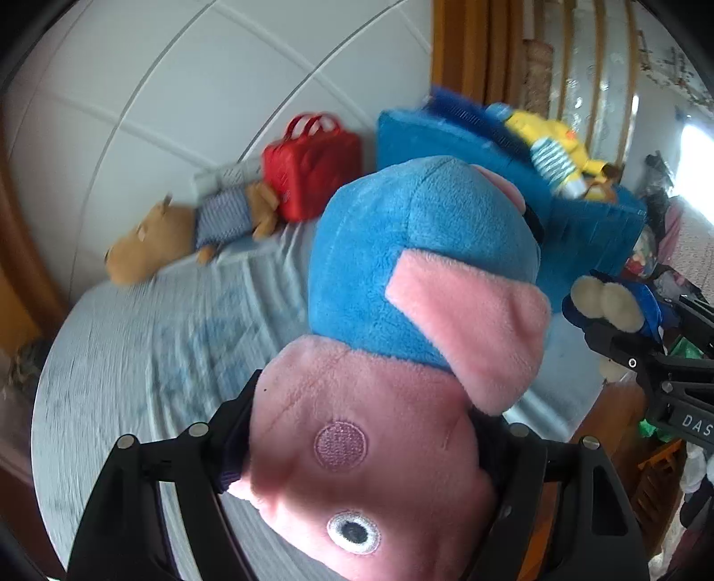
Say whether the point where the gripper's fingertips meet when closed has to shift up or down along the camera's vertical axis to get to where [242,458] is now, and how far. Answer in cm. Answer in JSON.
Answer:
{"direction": "down", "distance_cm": 1.9}

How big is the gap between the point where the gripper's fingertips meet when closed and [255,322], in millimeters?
401

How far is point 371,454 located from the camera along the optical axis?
2.74 inches

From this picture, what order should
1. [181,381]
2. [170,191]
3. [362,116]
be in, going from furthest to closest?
[362,116], [170,191], [181,381]

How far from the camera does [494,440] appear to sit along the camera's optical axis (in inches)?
2.84

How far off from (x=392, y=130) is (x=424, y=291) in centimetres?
61.3

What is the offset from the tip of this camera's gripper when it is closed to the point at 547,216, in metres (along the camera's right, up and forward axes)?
(0.215, 0.130, 0.112)

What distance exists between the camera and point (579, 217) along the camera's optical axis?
25.5 centimetres

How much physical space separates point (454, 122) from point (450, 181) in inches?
17.26

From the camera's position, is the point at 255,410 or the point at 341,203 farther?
the point at 341,203

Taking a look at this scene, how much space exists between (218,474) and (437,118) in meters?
0.55

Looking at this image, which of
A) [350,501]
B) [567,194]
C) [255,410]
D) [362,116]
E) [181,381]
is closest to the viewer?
[350,501]

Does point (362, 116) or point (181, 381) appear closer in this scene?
point (181, 381)

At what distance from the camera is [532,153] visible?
35.0 cm

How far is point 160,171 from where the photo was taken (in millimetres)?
579

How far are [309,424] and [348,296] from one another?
4.5cm

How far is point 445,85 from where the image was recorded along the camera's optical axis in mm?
722

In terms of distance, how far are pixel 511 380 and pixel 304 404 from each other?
0.07 m

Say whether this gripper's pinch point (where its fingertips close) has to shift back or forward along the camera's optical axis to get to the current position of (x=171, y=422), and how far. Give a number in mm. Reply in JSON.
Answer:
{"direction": "forward", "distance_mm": 201}

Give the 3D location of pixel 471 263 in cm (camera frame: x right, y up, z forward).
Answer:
(3.7, 1.2, 8.2)

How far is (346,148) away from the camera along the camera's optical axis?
0.69 m

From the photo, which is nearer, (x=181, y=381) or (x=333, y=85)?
(x=181, y=381)

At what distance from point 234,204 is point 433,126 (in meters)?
0.48

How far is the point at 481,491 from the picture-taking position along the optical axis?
0.06 m

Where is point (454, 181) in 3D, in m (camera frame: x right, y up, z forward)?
(0.034, 0.042, 0.086)

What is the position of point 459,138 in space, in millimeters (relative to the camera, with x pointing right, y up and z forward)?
(163, 257, 356)

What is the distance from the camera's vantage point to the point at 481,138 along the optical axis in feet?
1.25
